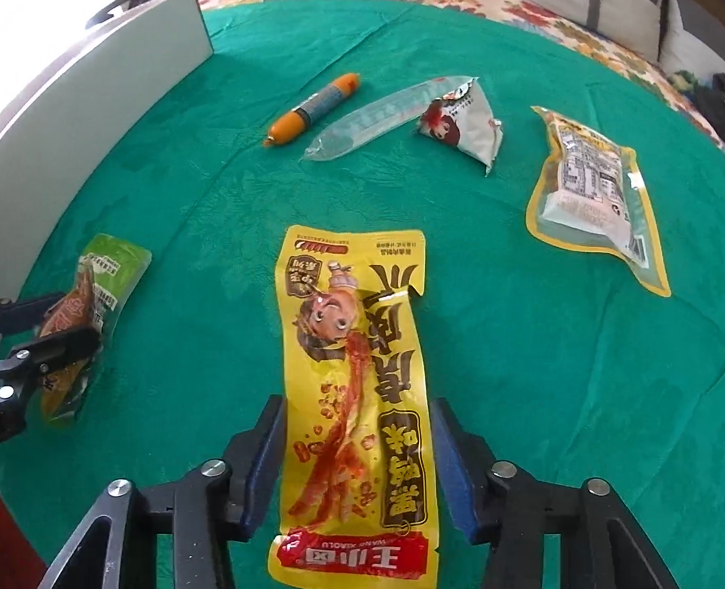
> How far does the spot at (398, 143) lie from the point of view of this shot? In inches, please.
7.2
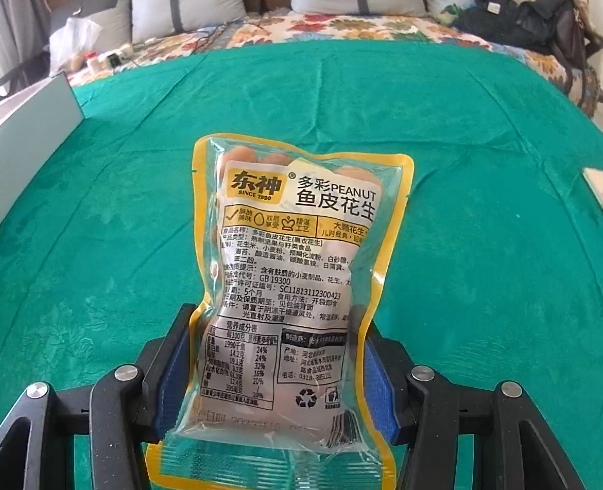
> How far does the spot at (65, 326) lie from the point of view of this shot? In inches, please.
7.1
